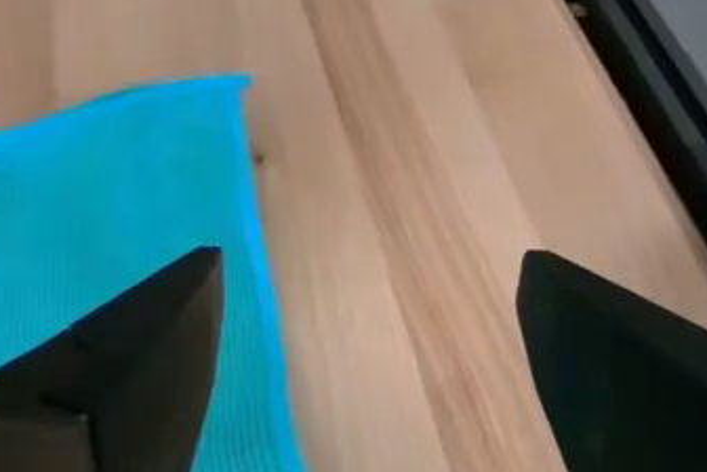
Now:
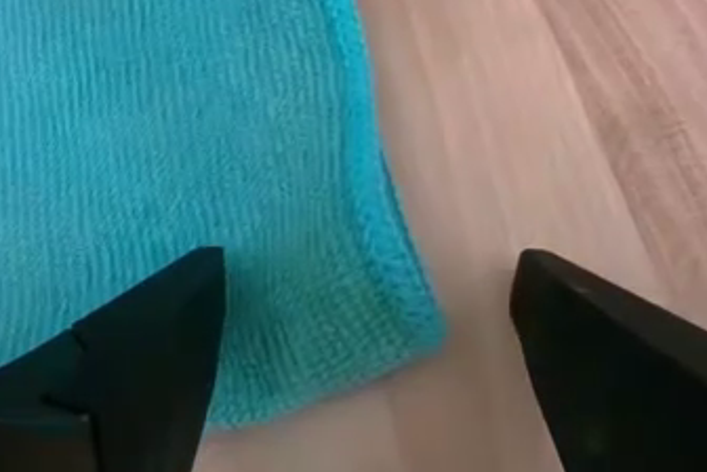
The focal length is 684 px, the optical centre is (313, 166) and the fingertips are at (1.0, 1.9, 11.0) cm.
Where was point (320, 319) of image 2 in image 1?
out of view
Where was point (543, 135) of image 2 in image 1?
[395, 399]
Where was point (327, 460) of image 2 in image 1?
out of view
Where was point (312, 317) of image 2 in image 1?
out of view
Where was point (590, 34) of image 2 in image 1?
[428, 329]
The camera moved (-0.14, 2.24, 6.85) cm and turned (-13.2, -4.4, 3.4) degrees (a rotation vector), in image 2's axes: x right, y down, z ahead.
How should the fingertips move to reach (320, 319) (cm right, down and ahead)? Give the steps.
Match in image 1: out of view, so can't triangulate
Depth by eye: about 11.1 cm
Right of the camera = (x - centre x) * depth / focal length = (320 - 313) * 11.1 / 684 = 0.1 cm
Down from the camera = (y - centre y) * depth / focal length = (319 - 166) * 11.1 / 684 = 2.5 cm
Offset = (right, down, depth) - fingertips = (0.1, 2.5, 11.1) - (1.0, 1.9, 11.0) = (-0.9, 0.6, 0.1) cm
Would closing now pinch that exact spot? yes
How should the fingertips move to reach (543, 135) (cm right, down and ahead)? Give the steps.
Match in image 1: (395, 399)
Lens distortion: small
Without the rotation = (395, 399) rotated by (13.2, 4.4, -3.4) degrees = (452, 228)
Parallax in y = 228 - 135 = 93 px
Pixels from centre = 228 - 166 = 62 px
Depth = (focal length * move down - pixels from centre * move ahead) / parallax = (684 * 2.24 - 62 * 6.85) / 93 = (1532.16 - 424.7) / 93 = 1107.46 / 93 = 11.9 cm
Right of the camera = (x - centre x) * depth / focal length = (543 - 313) * 11.9 / 684 = 4.0 cm
Down from the camera = (y - centre y) * depth / focal length = (135 - 166) * 11.9 / 684 = -0.5 cm
Offset = (right, down, depth) - fingertips = (4.0, -0.5, 11.9) - (1.0, 1.9, 11.0) = (3.0, -2.4, 0.9) cm
Would closing now pinch that exact spot? no
